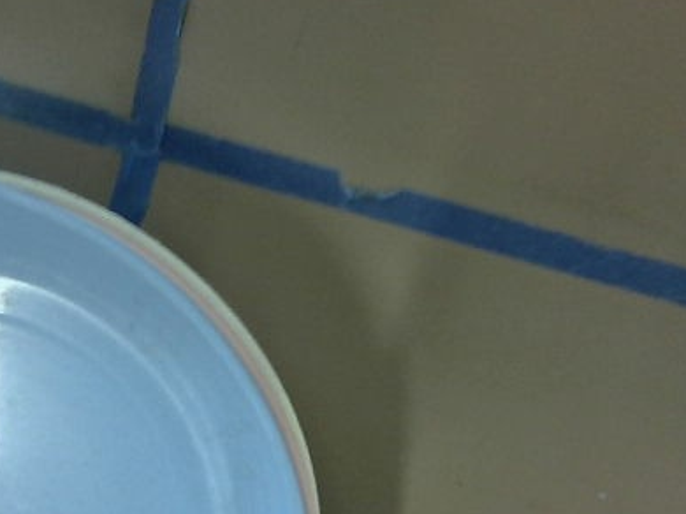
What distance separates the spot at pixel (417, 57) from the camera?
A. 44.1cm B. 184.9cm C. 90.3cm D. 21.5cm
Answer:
D
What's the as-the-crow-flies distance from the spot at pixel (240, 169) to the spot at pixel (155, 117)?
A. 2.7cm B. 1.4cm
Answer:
A
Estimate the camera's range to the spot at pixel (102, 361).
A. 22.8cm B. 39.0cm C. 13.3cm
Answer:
A
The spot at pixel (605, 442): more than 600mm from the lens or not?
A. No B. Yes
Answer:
A
